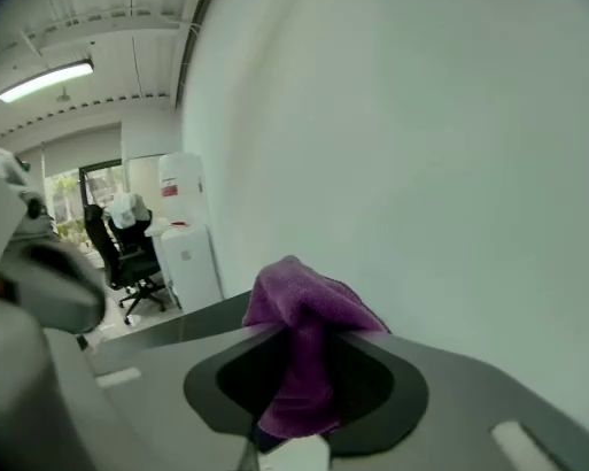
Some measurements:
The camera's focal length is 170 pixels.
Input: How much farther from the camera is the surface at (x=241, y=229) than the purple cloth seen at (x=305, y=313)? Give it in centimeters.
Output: About 43.2 cm further away.
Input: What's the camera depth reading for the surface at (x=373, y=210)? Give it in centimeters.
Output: Around 17.1 cm.
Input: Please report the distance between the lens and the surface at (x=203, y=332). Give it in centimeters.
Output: The depth is 37.1 cm.
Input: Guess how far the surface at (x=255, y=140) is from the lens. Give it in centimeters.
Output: Its depth is about 35.7 cm.
